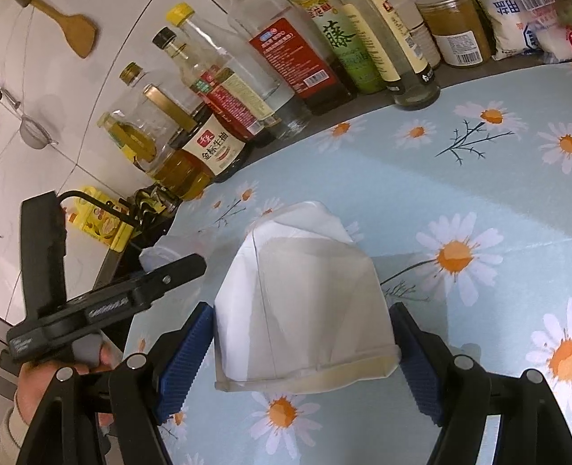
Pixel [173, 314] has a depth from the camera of 339 millimetres.
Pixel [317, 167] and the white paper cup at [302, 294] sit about 208 millimetres from each other.
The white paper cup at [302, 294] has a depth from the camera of 106 millimetres.
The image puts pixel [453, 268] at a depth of 141 millimetres.
